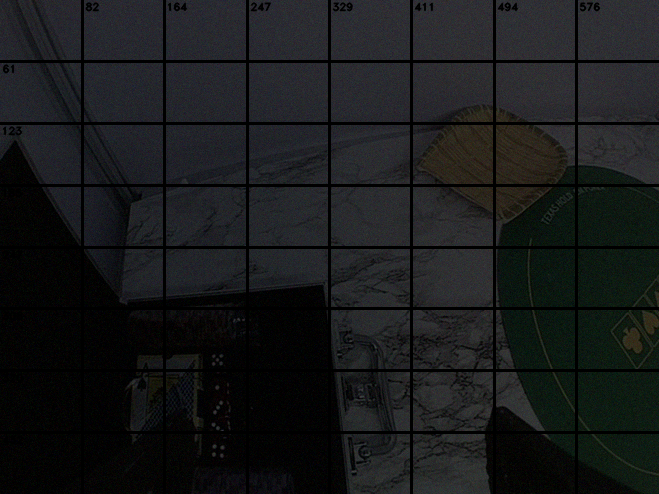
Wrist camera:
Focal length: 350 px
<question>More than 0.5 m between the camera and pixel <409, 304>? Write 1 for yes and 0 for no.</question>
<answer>0</answer>
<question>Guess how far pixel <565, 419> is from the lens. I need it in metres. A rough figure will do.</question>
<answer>0.25 m</answer>
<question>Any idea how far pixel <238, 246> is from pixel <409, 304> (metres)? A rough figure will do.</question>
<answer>0.19 m</answer>
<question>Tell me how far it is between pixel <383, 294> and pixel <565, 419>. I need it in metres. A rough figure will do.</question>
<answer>0.22 m</answer>
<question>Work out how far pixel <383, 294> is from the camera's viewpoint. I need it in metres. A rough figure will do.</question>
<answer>0.33 m</answer>
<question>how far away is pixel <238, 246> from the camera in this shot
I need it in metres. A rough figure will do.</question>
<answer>0.37 m</answer>
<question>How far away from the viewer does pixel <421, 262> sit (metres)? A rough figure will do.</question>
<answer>0.35 m</answer>
